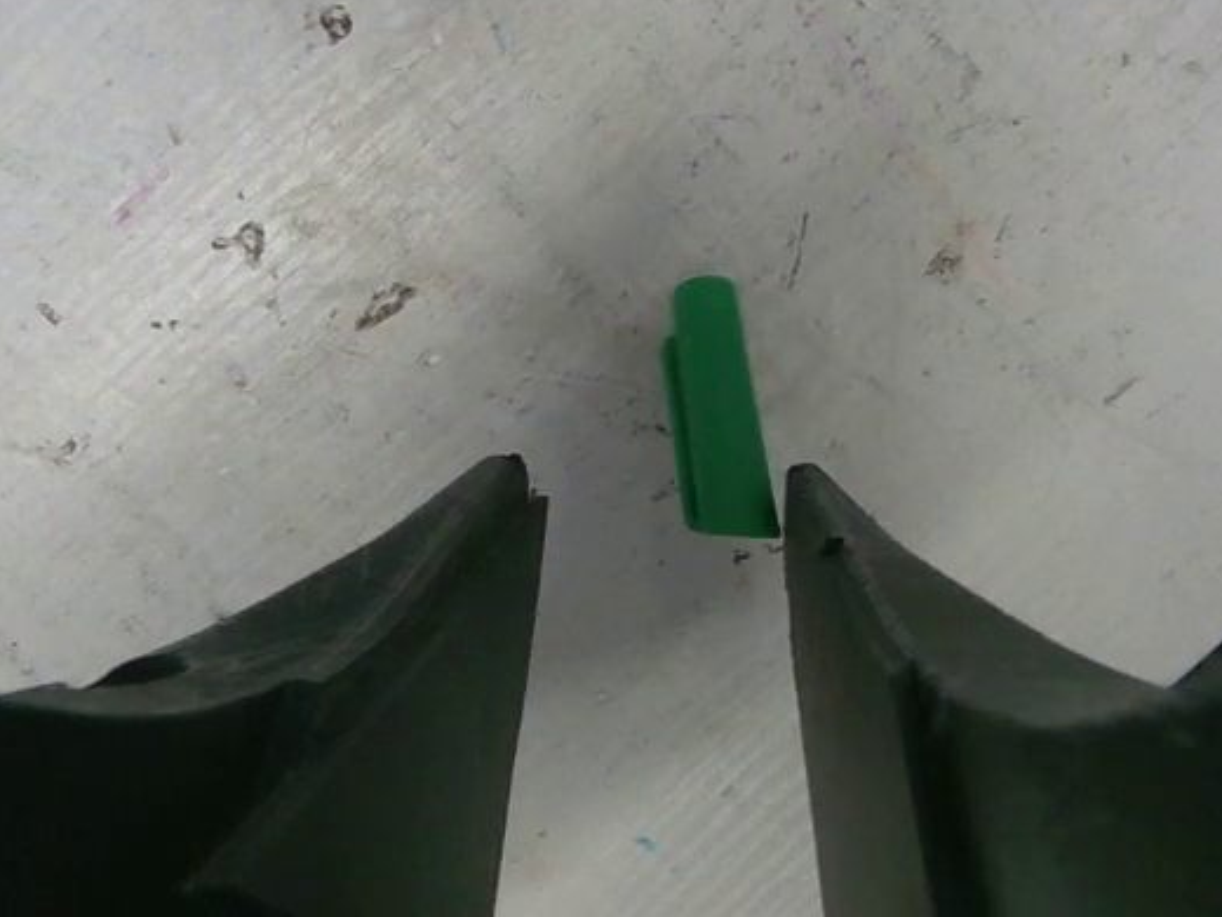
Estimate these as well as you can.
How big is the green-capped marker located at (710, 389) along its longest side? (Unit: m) I'd put the green-capped marker located at (710, 389) at 0.043m.
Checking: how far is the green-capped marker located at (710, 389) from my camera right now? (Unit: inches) Somewhere near 6.7in.
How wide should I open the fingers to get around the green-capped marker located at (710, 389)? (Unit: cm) Just about 1.5cm.
